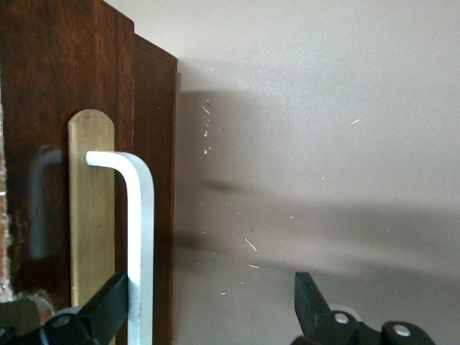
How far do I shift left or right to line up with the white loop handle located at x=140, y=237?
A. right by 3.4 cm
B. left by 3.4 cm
B.
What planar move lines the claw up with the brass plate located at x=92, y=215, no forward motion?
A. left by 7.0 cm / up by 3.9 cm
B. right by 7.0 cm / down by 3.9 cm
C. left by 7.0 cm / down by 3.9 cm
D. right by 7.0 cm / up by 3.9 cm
A.
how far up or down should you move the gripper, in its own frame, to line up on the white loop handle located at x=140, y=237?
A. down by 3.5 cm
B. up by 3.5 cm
B.
